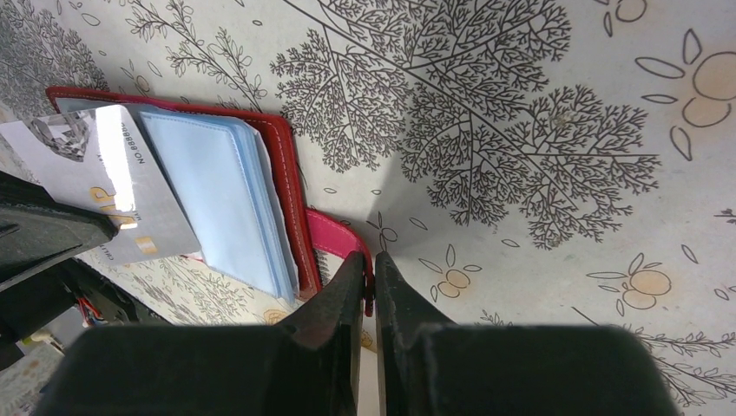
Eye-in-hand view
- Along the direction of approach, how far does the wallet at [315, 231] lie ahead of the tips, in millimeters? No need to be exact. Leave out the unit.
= 18
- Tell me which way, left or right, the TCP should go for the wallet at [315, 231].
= left
